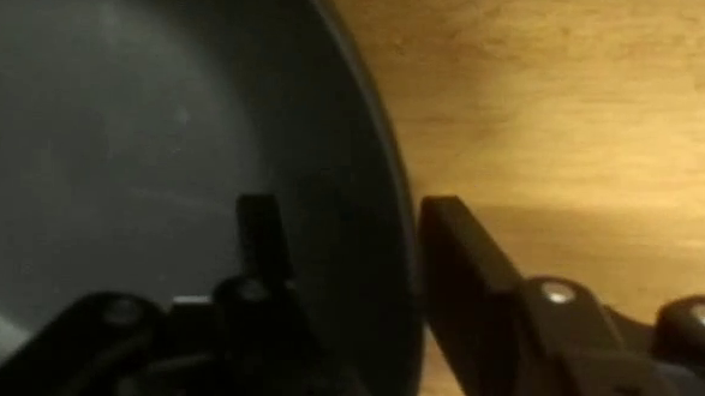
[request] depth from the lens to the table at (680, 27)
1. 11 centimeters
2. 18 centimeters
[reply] 2
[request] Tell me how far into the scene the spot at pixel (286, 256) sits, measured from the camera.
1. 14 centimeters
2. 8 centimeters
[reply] 1
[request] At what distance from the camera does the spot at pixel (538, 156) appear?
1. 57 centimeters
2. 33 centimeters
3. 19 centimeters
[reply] 3
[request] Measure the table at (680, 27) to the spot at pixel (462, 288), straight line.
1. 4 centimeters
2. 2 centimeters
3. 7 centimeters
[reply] 3
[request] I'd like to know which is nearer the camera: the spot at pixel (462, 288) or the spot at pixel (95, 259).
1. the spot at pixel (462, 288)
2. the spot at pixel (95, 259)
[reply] 1
